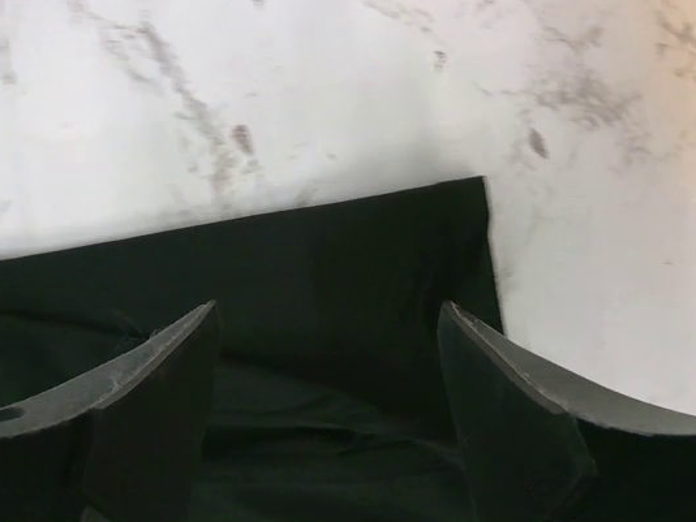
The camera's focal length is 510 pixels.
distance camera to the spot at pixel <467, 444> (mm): 122
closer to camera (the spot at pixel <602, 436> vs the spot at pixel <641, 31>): spot at pixel <602, 436>
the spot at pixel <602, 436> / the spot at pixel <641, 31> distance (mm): 211
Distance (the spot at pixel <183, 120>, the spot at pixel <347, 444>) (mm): 162
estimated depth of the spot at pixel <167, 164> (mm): 230
